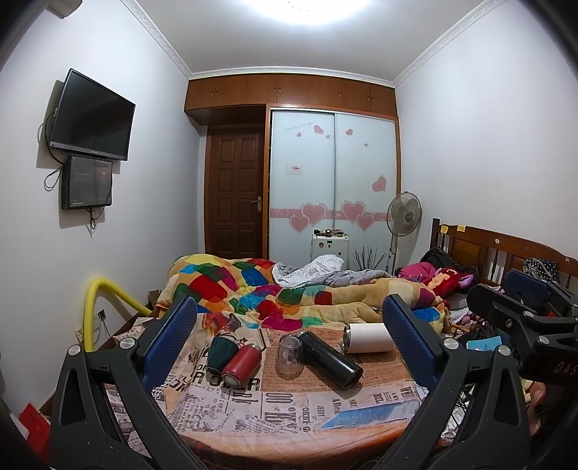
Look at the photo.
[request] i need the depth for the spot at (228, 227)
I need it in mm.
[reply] 3054
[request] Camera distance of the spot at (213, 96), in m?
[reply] 2.169
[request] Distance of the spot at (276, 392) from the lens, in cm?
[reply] 40.6
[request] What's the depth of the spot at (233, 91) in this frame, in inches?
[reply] 85.3
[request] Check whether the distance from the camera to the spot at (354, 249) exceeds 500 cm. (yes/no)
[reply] No
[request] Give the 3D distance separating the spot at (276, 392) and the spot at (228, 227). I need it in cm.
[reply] 281.0
